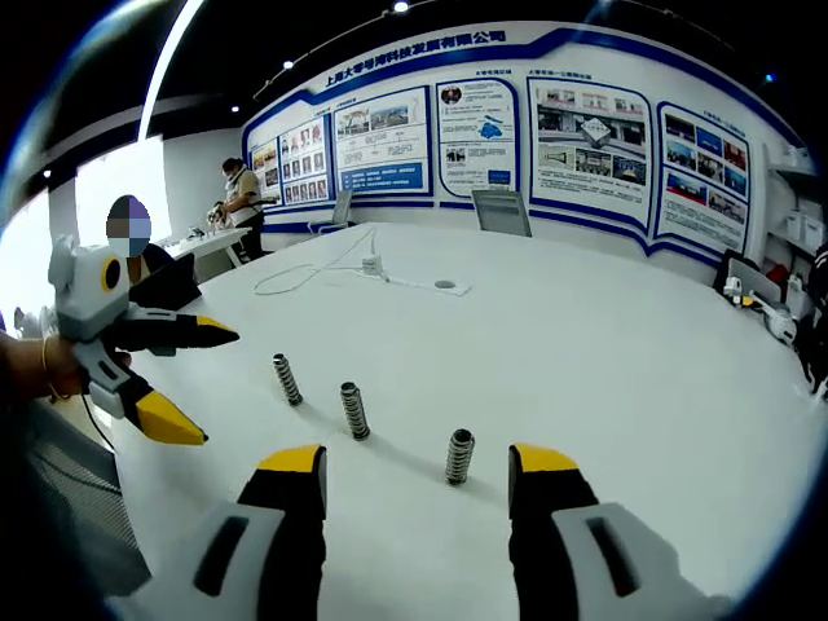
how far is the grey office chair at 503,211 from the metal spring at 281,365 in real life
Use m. 1.497 m
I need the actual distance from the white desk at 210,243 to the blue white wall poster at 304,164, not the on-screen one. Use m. 1.791 m
